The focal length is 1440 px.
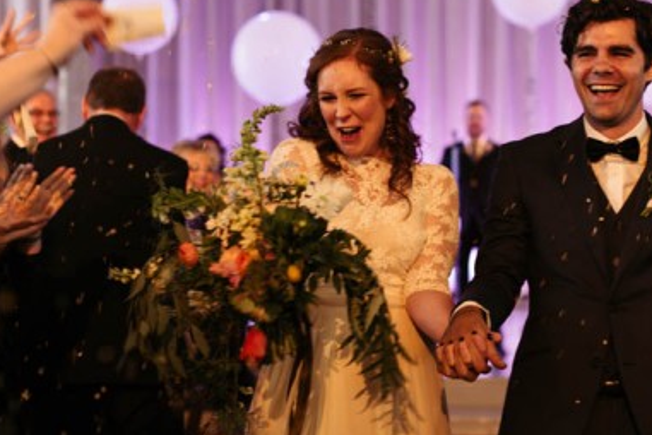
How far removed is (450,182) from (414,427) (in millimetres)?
712

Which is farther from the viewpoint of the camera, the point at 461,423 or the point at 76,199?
the point at 461,423

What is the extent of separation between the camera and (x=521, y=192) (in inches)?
138

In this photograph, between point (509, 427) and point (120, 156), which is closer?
point (509, 427)

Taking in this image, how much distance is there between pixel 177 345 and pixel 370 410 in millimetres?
534

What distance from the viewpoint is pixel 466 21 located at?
1414cm

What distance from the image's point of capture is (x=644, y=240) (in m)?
3.32

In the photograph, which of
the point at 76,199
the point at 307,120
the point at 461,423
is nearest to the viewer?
the point at 307,120

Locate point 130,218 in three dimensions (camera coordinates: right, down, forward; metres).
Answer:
(-0.71, 0.00, 5.28)

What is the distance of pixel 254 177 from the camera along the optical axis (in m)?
3.57

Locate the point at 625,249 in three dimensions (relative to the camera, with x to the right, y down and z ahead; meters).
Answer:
(0.69, 0.07, 3.33)

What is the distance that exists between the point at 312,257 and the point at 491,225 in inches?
17.8

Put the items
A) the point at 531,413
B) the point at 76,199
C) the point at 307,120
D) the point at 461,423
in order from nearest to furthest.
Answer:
the point at 531,413, the point at 307,120, the point at 76,199, the point at 461,423

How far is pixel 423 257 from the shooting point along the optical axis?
3911mm

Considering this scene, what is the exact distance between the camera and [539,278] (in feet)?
11.3

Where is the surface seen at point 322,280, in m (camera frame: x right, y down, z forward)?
(-0.01, 0.16, 3.76)

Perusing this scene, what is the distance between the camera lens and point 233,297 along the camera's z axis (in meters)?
3.44

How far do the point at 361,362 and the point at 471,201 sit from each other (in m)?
8.12

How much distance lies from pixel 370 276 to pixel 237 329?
15.1 inches

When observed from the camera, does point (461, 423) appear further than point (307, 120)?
Yes

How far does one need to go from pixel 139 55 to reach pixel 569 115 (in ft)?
13.8

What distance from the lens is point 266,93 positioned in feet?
37.4

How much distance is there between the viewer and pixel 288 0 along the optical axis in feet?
46.3
